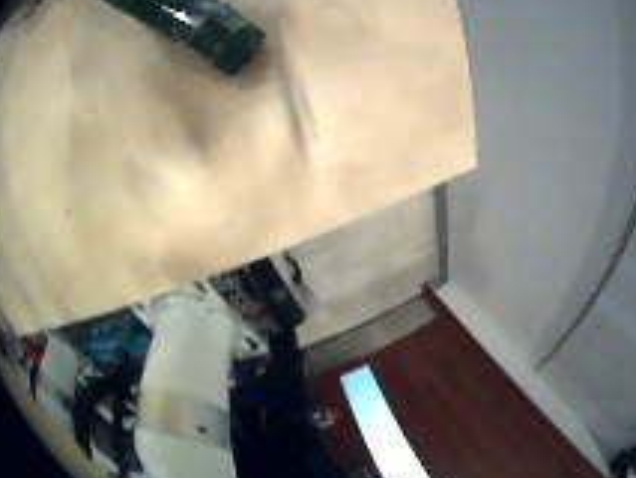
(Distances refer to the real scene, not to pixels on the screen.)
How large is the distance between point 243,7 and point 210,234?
0.17 m

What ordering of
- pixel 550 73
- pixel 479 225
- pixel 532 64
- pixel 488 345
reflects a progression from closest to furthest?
pixel 550 73 → pixel 532 64 → pixel 479 225 → pixel 488 345

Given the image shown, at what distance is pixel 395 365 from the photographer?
120.4 centimetres

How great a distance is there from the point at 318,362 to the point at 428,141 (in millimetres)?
1540

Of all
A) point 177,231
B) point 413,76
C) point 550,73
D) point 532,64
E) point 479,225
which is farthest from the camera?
point 479,225

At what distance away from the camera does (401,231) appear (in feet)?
3.79

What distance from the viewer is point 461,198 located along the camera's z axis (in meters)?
0.88

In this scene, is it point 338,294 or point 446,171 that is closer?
point 446,171

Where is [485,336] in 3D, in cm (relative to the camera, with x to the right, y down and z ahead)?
(88.6, 59.5, 100.8)

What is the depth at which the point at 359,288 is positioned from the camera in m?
1.32

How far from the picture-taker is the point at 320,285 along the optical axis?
1233 millimetres

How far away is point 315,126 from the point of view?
151mm

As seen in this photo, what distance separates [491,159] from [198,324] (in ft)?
2.98

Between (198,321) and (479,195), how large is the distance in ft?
3.22

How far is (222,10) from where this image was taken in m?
0.08

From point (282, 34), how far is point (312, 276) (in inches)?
44.30

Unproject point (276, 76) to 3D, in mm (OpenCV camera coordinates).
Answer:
(-33, -107, 127)

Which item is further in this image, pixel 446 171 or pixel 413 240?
pixel 413 240

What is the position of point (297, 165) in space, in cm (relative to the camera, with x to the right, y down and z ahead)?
(-1.7, -5.4, 16.5)

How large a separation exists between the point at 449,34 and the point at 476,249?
1076mm

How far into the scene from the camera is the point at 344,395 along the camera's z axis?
1.21 meters

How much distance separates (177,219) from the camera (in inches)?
6.67

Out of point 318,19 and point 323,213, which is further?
point 323,213
